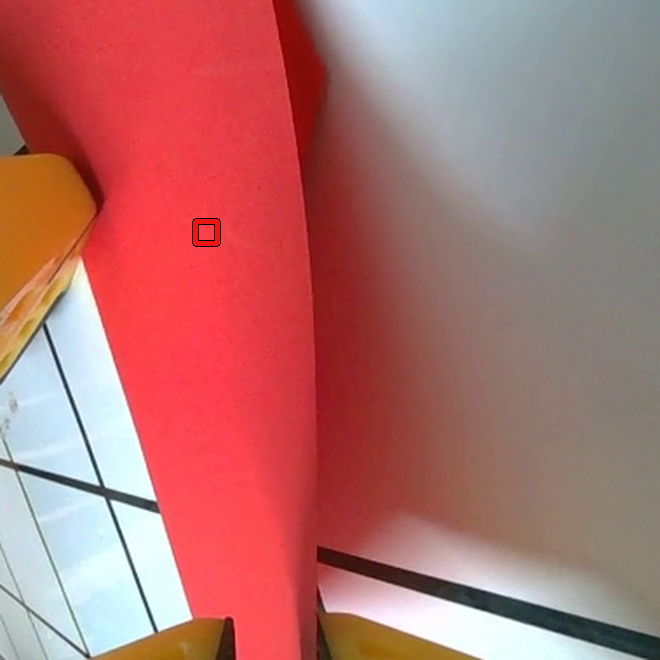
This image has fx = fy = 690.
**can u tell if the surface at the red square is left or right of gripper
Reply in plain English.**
In this image, the surface at the red square sits on the gripper's left.

